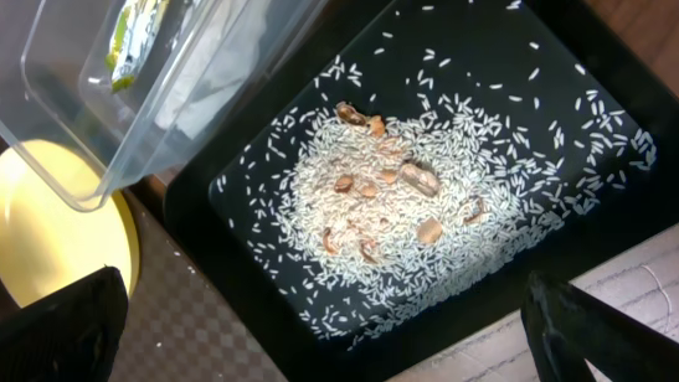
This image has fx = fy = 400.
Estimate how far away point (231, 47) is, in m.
0.264
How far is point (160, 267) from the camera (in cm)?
34.4
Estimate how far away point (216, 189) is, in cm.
31.0
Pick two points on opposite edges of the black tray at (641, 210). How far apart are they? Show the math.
Actual size ≈ 28.2 cm
Edge pixels: (266, 349), (602, 25)
Size in the image = √((602 - 266)² + (349 - 25)²) = 467 px
